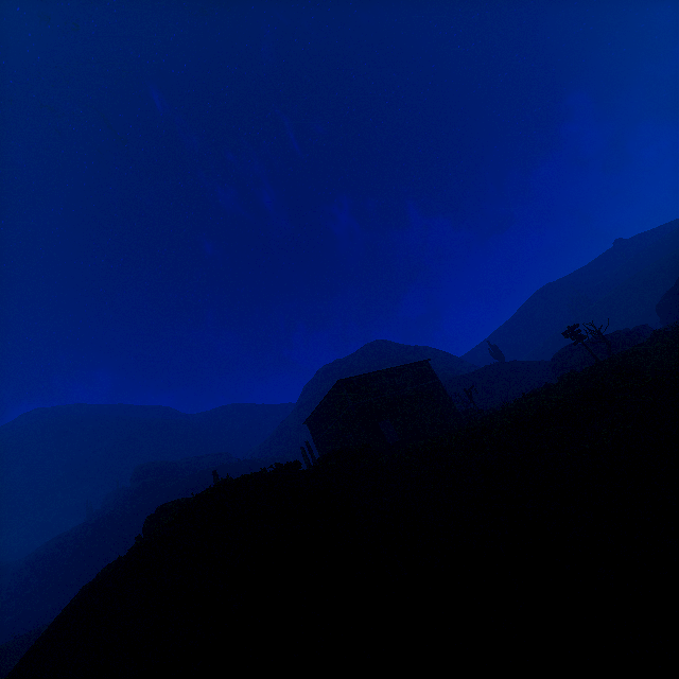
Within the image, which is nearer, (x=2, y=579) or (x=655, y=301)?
(x=2, y=579)

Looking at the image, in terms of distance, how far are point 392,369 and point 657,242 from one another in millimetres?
84741

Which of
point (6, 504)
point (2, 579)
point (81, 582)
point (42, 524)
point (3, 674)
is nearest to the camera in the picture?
point (3, 674)

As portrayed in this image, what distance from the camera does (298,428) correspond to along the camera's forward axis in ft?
228

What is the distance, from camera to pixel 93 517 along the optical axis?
53.4m

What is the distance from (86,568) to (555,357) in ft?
203

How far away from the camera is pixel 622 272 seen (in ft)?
261

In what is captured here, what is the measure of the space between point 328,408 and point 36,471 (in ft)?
298

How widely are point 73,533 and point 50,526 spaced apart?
2561 centimetres

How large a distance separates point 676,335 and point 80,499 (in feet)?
307

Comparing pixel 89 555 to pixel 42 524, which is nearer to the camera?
pixel 89 555

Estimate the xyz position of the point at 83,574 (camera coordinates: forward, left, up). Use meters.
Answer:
(40.12, 30.28, -27.77)

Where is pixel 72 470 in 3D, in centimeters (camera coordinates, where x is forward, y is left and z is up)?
(7788, 6120, -3005)

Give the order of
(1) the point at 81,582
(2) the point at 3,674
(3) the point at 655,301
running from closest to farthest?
1. (2) the point at 3,674
2. (1) the point at 81,582
3. (3) the point at 655,301

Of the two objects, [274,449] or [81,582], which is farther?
[274,449]

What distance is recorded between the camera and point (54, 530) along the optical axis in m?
62.7

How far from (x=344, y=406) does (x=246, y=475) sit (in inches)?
555

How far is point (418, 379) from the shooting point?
3009 cm

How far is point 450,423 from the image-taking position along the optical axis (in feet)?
93.6

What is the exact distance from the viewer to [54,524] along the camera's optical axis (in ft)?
210

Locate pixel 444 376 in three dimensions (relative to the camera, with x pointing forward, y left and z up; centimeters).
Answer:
(5756, -1772, -621)

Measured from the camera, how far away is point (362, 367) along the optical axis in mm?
70812

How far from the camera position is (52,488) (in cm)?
7219
